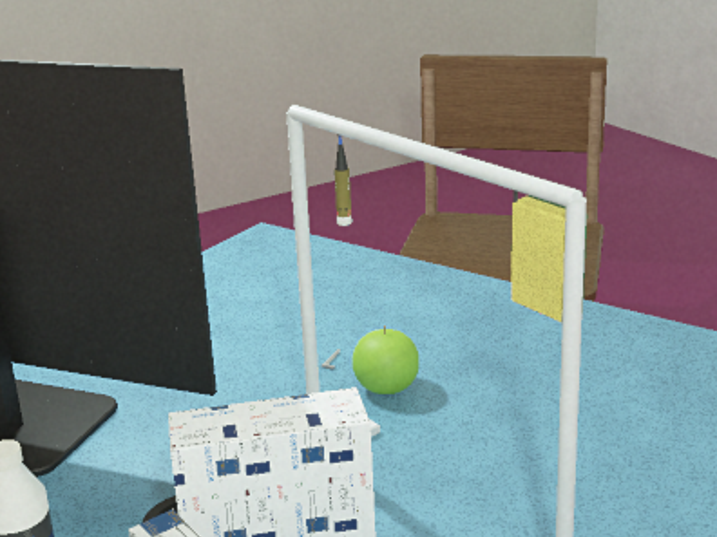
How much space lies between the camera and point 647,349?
4.622 ft

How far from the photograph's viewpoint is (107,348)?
1.193 metres

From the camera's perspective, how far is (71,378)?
140.3 centimetres

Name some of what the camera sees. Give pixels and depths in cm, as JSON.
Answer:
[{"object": "box", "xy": [285, 503], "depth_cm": 91.9}]

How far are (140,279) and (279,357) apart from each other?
1.101 ft

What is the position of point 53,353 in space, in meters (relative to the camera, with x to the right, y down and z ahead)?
(-0.343, 0.096, 1.226)

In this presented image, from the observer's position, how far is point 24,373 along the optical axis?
142.1 cm

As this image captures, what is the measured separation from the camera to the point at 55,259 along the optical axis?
46.04 inches

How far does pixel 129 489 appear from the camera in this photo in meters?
1.177

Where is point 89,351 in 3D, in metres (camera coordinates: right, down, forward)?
(-0.297, 0.092, 1.205)

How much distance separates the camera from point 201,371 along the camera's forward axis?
1159 mm

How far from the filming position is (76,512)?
44.99 inches
